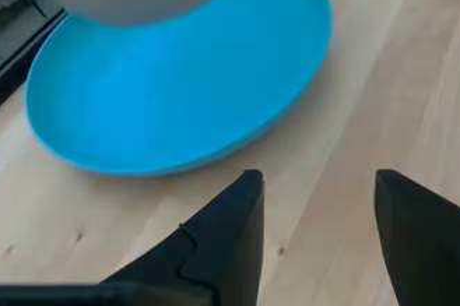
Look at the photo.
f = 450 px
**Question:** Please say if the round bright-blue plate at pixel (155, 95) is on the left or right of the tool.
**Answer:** left

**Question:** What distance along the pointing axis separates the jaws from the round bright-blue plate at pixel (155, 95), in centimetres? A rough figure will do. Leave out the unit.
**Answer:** 26

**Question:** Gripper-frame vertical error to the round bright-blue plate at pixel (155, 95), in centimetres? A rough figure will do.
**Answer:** 6 down

